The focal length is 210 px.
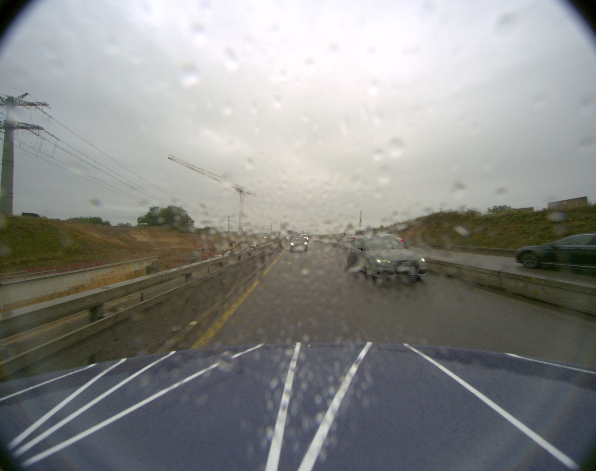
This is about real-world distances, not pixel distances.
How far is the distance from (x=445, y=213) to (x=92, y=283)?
5973cm

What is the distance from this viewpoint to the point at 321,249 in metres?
23.2

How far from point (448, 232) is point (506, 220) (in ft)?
19.7

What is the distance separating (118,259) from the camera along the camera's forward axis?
43639mm

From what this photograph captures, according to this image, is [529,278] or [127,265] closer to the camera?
[529,278]

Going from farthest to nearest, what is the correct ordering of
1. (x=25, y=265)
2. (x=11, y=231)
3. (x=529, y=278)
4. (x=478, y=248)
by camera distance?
(x=11, y=231)
(x=25, y=265)
(x=478, y=248)
(x=529, y=278)

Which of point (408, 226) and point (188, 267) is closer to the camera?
point (408, 226)

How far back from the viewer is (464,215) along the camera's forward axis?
1001 inches

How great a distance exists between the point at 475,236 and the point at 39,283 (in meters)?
57.3

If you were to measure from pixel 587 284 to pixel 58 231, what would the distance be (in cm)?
6899

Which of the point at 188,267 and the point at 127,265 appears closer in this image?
the point at 127,265

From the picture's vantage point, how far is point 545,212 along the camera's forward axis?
1768 cm

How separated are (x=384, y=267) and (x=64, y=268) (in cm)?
4853

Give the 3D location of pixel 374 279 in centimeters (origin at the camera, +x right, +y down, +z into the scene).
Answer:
(274, 151, 764)

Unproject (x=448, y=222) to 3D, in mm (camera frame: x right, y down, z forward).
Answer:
(19412, -2006, 27300)

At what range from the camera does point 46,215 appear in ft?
146

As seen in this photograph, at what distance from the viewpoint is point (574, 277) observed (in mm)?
6947

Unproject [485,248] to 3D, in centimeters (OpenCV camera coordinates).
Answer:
(1497, 81, 1677)

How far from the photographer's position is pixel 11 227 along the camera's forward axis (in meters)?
36.8

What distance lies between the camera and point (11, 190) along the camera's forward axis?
7932 centimetres

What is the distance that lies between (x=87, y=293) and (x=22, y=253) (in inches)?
423

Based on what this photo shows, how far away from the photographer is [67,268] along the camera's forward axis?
111 ft

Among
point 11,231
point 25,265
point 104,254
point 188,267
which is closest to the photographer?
point 25,265
